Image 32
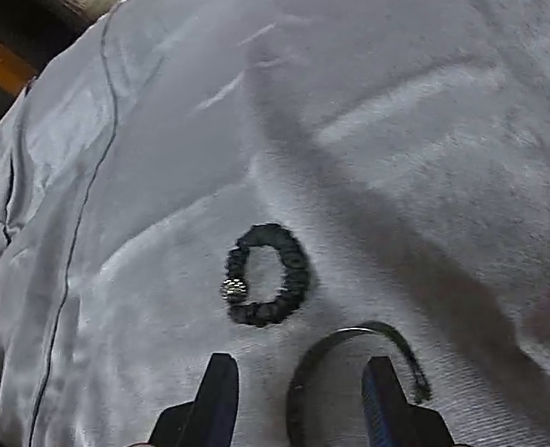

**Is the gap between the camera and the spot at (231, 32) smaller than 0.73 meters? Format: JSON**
{"answer": true}

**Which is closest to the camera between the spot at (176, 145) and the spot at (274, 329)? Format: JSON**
{"answer": "spot at (274, 329)"}

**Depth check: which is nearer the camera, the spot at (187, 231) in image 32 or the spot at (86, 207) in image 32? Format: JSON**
{"answer": "spot at (187, 231) in image 32"}

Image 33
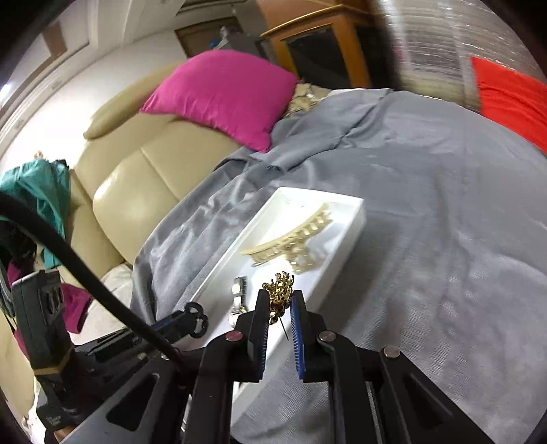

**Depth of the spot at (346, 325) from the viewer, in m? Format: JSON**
{"answer_m": 0.194}

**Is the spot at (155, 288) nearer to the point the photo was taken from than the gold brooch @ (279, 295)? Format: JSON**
{"answer": false}

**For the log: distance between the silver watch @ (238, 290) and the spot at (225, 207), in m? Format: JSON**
{"answer_m": 0.239}

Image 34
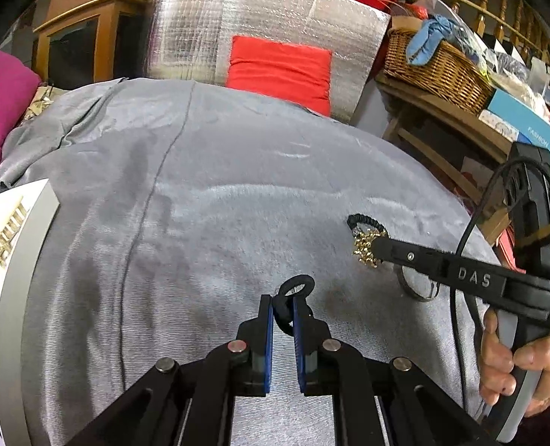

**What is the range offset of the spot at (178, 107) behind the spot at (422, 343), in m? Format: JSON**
{"answer_m": 0.293}

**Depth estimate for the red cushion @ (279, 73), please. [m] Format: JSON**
{"answer_m": 0.728}

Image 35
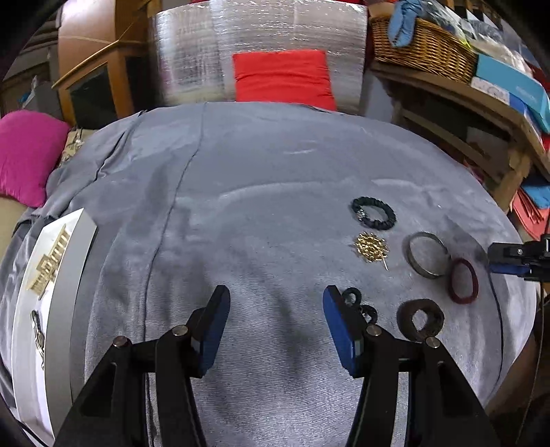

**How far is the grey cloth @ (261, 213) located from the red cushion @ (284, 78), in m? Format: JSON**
{"answer_m": 0.733}

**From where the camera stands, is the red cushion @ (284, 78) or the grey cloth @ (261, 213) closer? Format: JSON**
{"answer": "grey cloth"}

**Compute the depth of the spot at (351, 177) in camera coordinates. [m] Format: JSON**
{"answer_m": 0.301}

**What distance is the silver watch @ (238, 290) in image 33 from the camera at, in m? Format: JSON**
{"answer_m": 0.263}

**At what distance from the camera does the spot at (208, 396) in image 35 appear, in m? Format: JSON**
{"answer_m": 0.119}

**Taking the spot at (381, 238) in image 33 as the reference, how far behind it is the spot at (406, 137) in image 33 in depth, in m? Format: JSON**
{"answer_m": 0.146}

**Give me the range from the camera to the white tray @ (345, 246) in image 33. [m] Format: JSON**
{"answer_m": 0.227}

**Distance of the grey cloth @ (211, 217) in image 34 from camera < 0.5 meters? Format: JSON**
{"answer": true}

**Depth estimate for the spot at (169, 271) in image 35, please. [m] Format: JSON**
{"answer_m": 0.197}

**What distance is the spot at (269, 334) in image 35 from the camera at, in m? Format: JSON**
{"answer_m": 0.156}

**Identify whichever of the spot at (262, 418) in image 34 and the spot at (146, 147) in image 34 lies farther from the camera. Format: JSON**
{"answer": "spot at (146, 147) in image 34"}

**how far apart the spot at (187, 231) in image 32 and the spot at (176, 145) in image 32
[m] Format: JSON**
{"answer_m": 0.115}

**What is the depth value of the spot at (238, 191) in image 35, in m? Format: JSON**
{"answer_m": 0.294}

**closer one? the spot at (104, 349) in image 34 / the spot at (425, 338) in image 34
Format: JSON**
{"answer": "spot at (104, 349) in image 34"}

